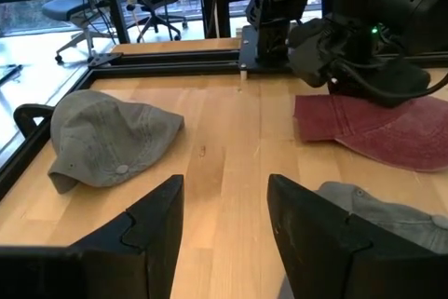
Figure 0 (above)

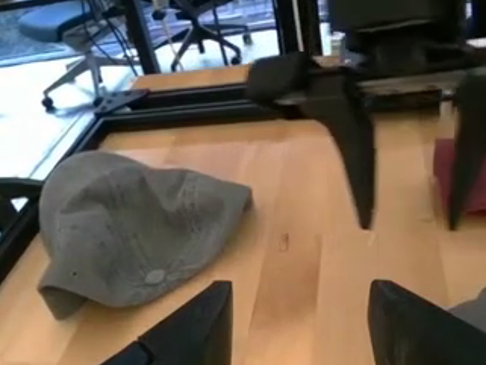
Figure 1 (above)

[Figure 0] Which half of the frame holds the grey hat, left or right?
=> left
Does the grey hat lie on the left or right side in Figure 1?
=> left
